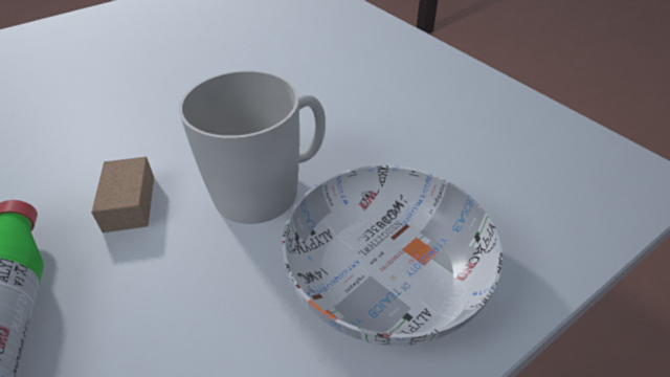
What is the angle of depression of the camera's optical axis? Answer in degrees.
44
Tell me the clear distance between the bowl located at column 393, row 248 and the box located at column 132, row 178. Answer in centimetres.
13.2
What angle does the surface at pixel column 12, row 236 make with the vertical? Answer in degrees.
46
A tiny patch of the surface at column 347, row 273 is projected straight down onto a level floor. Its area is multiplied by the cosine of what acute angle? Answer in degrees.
0
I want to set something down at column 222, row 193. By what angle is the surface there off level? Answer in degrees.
84
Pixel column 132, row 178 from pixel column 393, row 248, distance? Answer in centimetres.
23.8
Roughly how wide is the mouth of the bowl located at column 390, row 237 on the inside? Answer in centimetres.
15.7
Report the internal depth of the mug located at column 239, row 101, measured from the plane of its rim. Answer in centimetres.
10.1
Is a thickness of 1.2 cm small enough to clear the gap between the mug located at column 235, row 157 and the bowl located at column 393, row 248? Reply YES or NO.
YES
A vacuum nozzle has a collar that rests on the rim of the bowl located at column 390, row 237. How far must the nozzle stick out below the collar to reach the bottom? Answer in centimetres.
3.8
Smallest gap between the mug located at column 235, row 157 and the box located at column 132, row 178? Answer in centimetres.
5.3
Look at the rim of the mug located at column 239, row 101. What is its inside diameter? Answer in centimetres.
8.9
